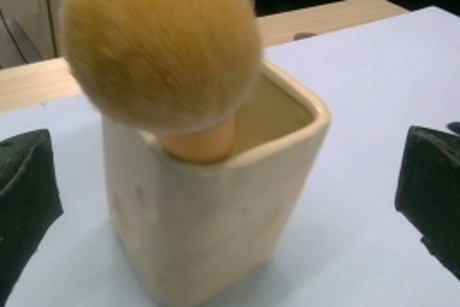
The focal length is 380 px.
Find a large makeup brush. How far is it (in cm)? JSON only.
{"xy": [162, 37], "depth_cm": 6.8}
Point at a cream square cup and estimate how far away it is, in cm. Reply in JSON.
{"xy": [200, 216], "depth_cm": 13.9}
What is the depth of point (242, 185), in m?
0.137
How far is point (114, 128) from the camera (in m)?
0.161
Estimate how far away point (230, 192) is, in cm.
13.5
